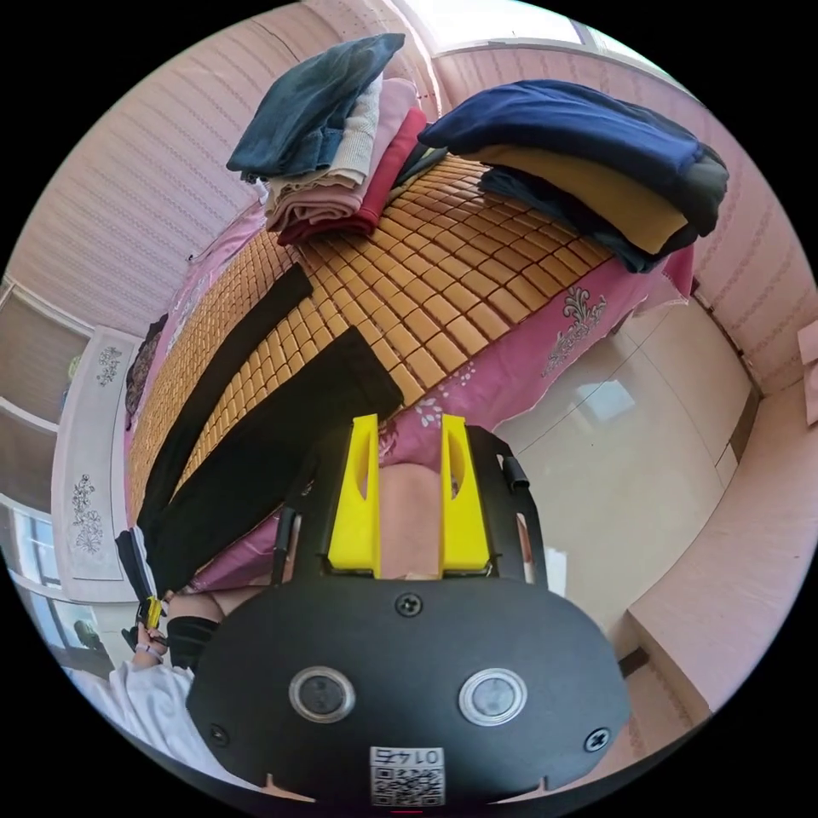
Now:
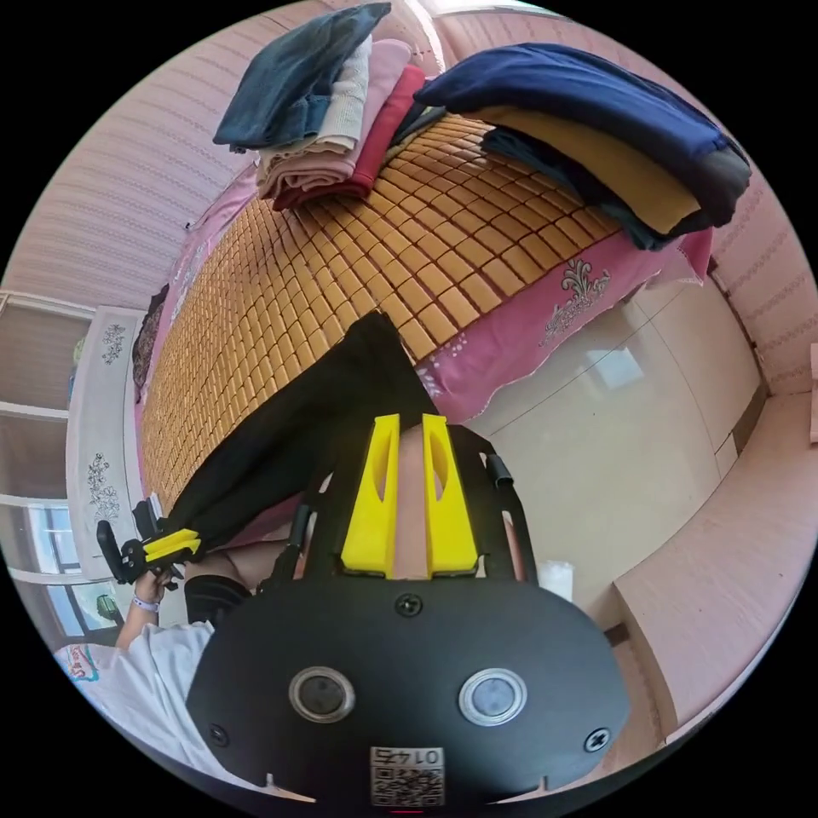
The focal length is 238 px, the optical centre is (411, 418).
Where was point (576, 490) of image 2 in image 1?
[580, 524]
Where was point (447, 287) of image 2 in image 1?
[455, 316]
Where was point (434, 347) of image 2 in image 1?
[444, 375]
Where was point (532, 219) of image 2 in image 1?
[531, 251]
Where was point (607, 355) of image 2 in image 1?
[597, 389]
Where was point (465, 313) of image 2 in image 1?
[474, 341]
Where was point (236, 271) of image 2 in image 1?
[237, 303]
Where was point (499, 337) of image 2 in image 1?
[507, 365]
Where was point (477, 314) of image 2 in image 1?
[486, 342]
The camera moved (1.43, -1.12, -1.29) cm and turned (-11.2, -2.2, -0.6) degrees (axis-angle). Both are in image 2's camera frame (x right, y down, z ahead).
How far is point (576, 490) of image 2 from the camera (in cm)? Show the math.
Same point in image 1: (580, 524)
Lens distortion: too large to triangulate
Depth by eye ≈ 49.5 cm
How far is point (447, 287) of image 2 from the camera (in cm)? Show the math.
Same point in image 1: (455, 316)
Lens distortion: too large to triangulate
Depth by eye ≈ 17.8 cm
